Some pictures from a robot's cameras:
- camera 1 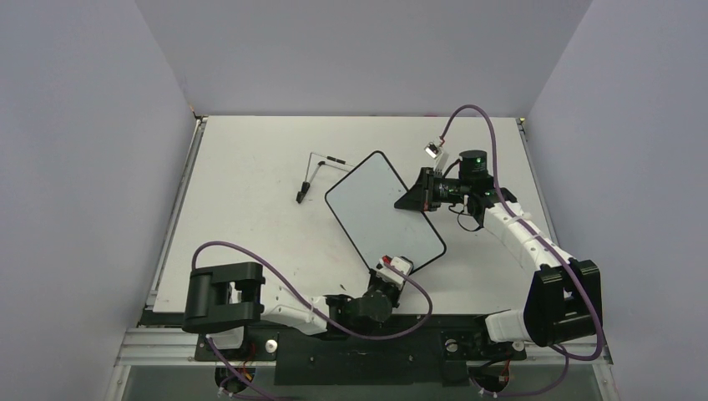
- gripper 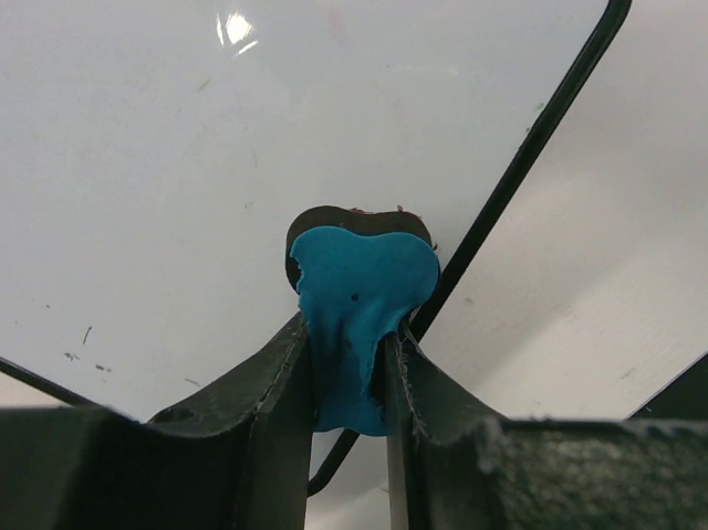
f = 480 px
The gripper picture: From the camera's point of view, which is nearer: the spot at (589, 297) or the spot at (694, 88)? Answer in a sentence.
Checking the spot at (589, 297) against the spot at (694, 88), the one with less depth is the spot at (589, 297).
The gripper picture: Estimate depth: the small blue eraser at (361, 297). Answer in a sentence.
Looking through the camera, the small blue eraser at (361, 297) is about 12.1 centimeters away.
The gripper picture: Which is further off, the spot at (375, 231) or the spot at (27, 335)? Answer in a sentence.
Of the spot at (375, 231) and the spot at (27, 335), the more distant from the viewpoint is the spot at (27, 335).
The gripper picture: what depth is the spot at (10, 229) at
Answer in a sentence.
Seen from the camera, the spot at (10, 229) lies at a depth of 28.6 centimeters.
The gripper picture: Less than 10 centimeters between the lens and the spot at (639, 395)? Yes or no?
No.
